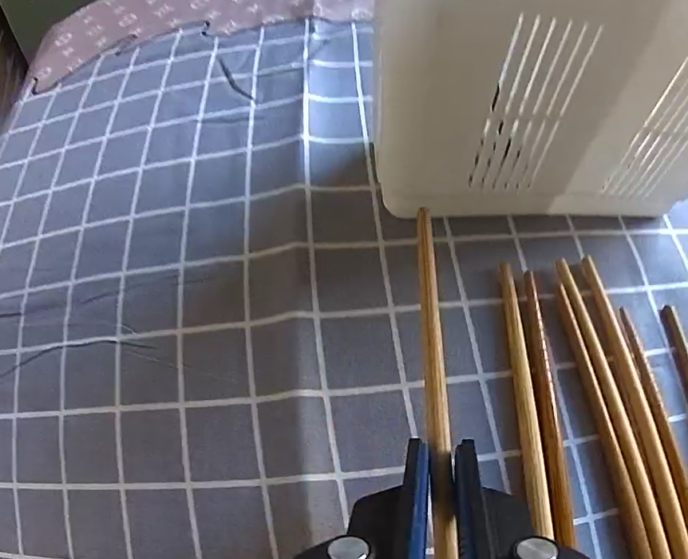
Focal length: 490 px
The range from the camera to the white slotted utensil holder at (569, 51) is 0.110 metres.
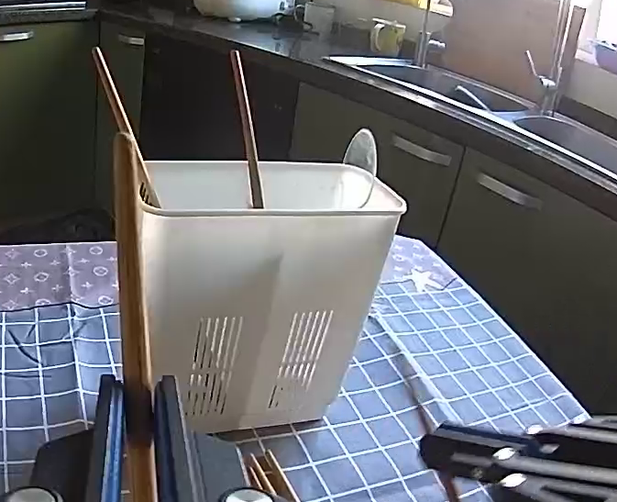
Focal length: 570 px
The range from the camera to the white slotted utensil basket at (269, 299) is 0.291 metres.
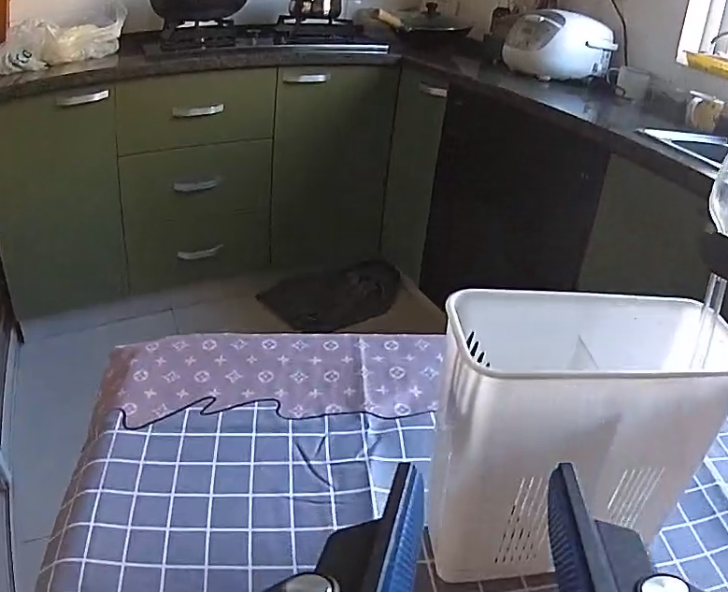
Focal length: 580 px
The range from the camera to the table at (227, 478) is 0.355 metres.
